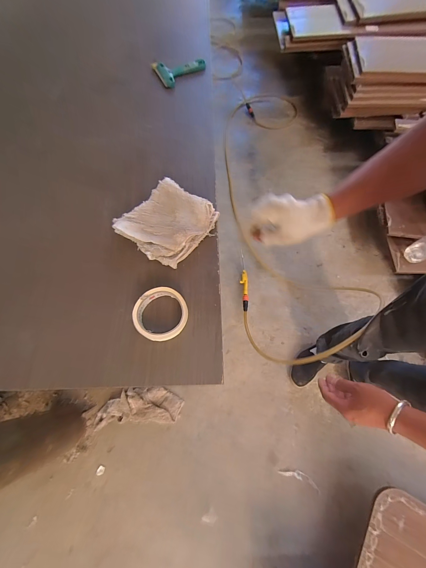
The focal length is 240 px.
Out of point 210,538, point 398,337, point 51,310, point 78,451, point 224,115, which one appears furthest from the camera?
point 224,115

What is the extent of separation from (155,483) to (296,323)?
2.745 feet

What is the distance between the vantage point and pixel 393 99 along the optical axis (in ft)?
3.557

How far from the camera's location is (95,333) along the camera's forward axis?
0.419m

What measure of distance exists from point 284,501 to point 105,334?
920mm

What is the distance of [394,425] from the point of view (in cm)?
37.6

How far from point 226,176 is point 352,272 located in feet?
2.748

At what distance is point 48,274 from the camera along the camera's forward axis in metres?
0.465

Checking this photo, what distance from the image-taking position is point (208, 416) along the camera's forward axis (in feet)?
3.126

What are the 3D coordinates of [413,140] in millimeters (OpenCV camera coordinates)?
(293, -210, 345)

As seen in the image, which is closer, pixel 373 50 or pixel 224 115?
pixel 373 50

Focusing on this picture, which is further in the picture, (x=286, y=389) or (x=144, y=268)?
(x=286, y=389)

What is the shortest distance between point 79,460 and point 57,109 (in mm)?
1197

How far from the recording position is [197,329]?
1.405 feet

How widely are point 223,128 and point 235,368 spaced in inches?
53.67

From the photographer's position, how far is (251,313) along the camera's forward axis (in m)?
1.079

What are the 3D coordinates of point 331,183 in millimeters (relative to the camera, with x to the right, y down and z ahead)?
(671, -568, 1331)

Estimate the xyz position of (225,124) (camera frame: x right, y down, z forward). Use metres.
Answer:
(0.077, -0.970, 1.438)

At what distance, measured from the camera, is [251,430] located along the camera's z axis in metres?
0.932

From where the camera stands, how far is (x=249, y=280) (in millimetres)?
1142

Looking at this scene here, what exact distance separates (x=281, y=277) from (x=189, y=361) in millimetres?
842

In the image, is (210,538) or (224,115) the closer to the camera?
(210,538)

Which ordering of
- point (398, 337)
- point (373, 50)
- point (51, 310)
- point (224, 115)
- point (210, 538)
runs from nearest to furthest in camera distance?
1. point (51, 310)
2. point (398, 337)
3. point (210, 538)
4. point (373, 50)
5. point (224, 115)
